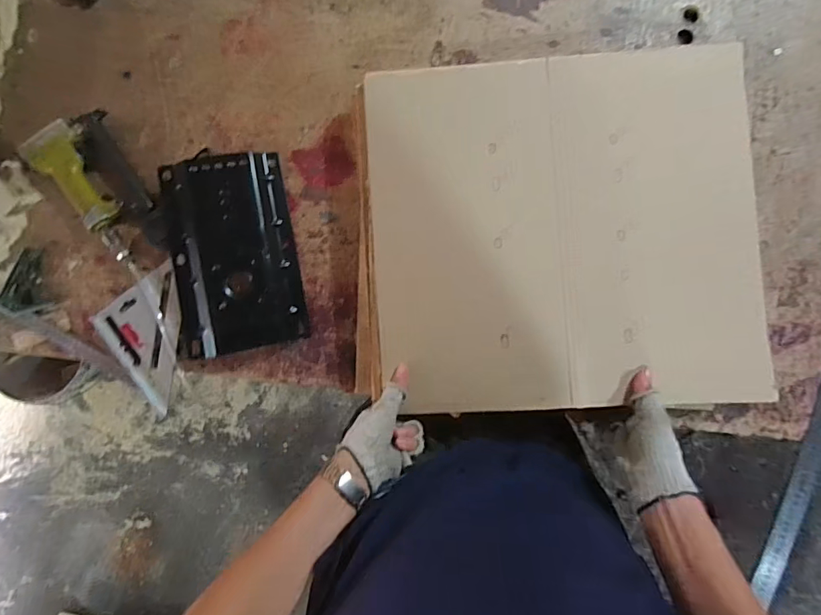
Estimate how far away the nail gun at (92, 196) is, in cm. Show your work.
Opposite edges: (42, 128), (161, 251)
Actual size ≈ 24.8 cm
Apparent size = √((161 - 42)² + (251 - 128)²) = 171 px
Focal length ≈ 450 px
Distance from the camera = focal length × actual size / apparent size = 450 × 24.8 / 171 = 65.3 cm
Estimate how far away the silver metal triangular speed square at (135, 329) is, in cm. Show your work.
Opposite edges: (163, 263), (163, 416)
Actual size ≈ 22.3 cm
Apparent size = 416 - 263 = 153 px
Distance from the camera = focal length × actual size / apparent size = 450 × 22.3 / 153 = 65.6 cm
